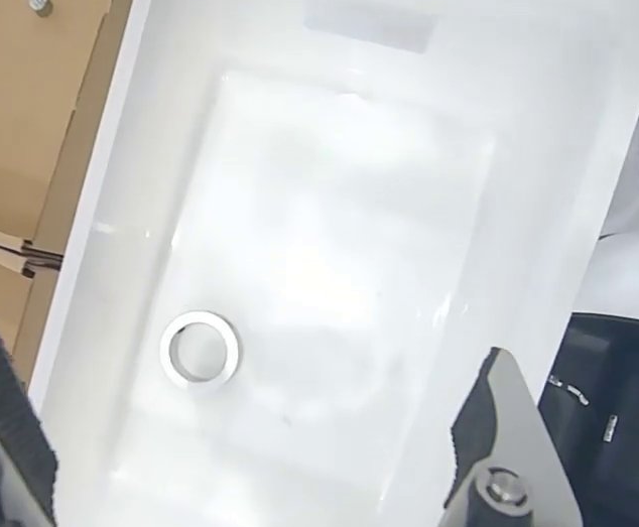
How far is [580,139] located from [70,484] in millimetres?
340

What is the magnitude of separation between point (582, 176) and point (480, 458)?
164 mm

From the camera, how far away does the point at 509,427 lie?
99mm

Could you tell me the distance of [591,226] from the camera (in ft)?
0.955

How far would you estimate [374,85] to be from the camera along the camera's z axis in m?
0.310

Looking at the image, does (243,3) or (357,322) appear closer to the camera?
(357,322)

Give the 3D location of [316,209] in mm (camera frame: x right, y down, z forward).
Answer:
(-2, -32, 301)

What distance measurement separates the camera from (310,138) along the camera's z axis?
1.006ft

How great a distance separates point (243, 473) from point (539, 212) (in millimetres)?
219

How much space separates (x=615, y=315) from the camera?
0.686 m

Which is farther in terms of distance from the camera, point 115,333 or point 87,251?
point 115,333

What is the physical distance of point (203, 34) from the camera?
31.7cm

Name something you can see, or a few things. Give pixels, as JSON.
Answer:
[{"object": "bin", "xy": [101, 121]}]

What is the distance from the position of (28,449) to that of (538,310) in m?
0.223

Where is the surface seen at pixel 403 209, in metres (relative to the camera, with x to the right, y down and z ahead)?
(0.048, -0.031, 0.301)

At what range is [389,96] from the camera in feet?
1.014

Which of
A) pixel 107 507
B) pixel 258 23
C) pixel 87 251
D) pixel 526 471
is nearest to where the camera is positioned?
pixel 526 471

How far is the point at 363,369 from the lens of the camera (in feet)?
0.949
